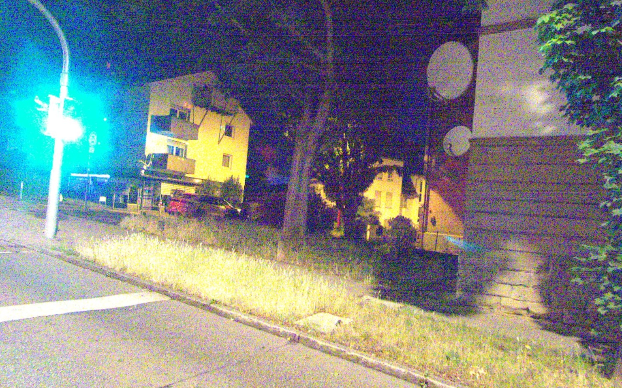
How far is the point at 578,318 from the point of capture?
611 centimetres

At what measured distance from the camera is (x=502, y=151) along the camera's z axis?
6998mm

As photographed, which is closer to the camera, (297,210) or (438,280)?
(438,280)

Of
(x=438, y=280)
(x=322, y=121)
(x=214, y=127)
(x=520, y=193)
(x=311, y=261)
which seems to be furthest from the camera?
(x=214, y=127)

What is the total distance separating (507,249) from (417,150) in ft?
143

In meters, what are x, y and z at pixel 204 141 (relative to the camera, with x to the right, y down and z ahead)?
(-9.02, -4.21, 34.24)

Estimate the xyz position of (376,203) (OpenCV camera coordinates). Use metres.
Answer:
(6.87, 0.96, 41.47)

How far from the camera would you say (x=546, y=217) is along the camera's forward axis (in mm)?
6527

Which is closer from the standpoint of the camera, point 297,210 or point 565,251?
point 565,251

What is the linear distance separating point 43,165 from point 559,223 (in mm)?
42031

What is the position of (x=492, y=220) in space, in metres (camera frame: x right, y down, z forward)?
(3.23, 0.45, 6.99)

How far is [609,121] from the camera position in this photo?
3.95m

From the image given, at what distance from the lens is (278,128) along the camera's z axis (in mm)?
22858

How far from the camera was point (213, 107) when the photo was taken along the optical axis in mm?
32991

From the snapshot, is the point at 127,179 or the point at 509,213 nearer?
the point at 509,213

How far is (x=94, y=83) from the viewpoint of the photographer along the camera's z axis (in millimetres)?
35851

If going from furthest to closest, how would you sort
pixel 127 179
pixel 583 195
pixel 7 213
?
1. pixel 127 179
2. pixel 7 213
3. pixel 583 195

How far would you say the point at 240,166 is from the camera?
125ft

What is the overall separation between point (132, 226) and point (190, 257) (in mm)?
6356

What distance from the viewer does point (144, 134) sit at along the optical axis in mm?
29924

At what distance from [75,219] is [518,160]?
13.5 m

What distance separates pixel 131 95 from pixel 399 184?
86.7 feet

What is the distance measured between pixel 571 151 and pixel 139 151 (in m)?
29.2
